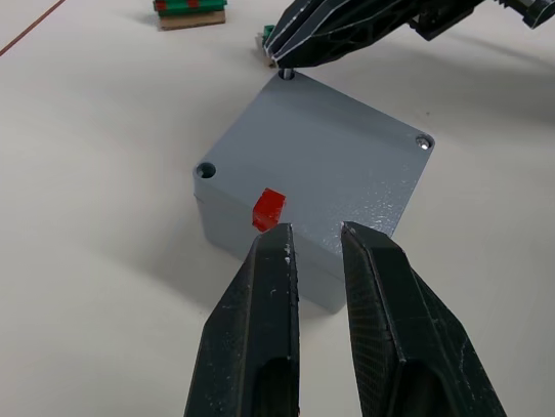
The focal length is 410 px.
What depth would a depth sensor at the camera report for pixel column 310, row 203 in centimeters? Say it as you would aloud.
Thirteen centimetres
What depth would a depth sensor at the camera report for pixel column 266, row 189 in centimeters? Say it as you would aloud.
Thirteen centimetres
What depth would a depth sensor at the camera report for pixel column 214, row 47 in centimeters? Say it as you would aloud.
Twenty-three centimetres
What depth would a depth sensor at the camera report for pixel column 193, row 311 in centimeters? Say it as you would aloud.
Fifteen centimetres
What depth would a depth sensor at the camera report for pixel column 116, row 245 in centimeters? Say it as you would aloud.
Sixteen centimetres
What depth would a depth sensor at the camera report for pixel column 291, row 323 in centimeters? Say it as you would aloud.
Six centimetres
